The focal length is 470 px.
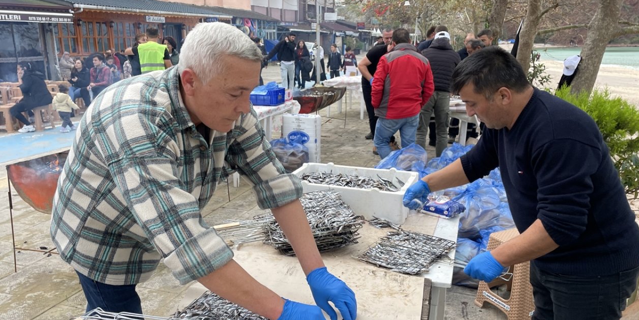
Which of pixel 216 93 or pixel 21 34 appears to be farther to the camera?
pixel 21 34

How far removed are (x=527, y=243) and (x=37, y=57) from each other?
13.6m

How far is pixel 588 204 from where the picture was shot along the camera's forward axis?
165 cm

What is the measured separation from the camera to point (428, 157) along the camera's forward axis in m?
7.00

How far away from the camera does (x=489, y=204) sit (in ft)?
12.0

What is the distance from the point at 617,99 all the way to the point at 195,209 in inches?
133

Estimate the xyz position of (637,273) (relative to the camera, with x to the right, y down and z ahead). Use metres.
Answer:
(1.29, 0.46, 1.90)

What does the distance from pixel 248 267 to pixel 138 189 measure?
90cm

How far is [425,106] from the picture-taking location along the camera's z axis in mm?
6258

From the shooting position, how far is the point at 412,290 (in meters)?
1.83

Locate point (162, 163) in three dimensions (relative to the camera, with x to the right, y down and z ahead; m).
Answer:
(-0.43, 0.01, 1.26)

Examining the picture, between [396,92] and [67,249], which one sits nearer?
[67,249]

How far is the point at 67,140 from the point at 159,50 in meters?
2.45

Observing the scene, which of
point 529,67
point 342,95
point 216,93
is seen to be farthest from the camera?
point 342,95

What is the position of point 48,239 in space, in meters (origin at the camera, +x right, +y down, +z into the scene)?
(-2.46, 0.72, 4.23)

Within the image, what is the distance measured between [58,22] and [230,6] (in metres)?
16.1

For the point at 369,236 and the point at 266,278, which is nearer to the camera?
the point at 266,278

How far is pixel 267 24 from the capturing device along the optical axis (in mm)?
32180

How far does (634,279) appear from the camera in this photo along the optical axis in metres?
1.88

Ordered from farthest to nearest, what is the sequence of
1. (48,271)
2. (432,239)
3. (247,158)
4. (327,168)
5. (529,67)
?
1. (529,67)
2. (48,271)
3. (327,168)
4. (432,239)
5. (247,158)

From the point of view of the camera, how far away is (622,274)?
1.82m

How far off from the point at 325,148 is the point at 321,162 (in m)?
1.08

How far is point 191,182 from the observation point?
1.53m
